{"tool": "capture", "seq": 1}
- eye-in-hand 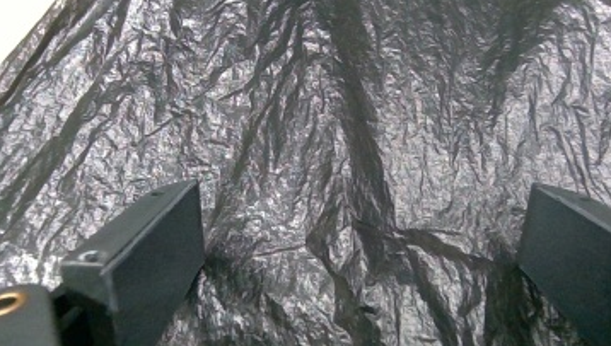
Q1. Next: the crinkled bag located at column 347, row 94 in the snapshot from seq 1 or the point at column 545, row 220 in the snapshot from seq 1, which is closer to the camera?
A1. the point at column 545, row 220 in the snapshot from seq 1

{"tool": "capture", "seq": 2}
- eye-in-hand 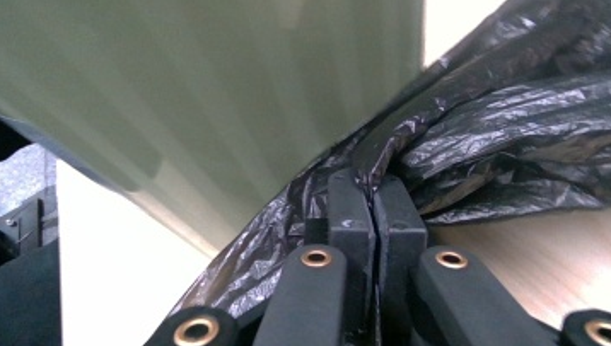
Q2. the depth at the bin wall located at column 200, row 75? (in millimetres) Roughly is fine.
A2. 125 millimeters

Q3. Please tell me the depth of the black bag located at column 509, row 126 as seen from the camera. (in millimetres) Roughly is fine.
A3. 100 millimeters

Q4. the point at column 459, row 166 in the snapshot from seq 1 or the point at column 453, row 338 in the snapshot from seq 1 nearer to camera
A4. the point at column 453, row 338 in the snapshot from seq 1

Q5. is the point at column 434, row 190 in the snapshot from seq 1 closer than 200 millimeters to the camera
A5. yes

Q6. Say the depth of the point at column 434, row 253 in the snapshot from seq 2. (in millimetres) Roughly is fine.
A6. 72 millimeters

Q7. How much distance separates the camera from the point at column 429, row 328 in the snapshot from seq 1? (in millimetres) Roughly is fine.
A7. 96 millimeters

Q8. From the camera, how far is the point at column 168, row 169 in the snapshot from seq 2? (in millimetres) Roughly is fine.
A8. 149 millimeters

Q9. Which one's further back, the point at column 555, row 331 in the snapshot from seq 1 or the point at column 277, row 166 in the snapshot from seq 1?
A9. the point at column 277, row 166 in the snapshot from seq 1

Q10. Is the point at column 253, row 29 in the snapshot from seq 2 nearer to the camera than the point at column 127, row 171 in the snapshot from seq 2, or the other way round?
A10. the point at column 253, row 29 in the snapshot from seq 2

